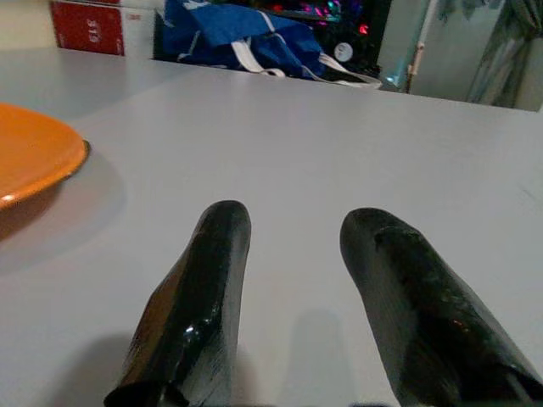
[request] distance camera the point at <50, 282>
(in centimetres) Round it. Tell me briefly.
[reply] Looks like 15cm.
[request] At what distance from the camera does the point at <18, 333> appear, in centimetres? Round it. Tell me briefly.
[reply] I'd say 13cm.
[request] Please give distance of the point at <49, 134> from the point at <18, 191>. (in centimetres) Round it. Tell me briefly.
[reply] Approximately 10cm.
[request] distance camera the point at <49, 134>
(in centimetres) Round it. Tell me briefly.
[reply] I'd say 24cm.
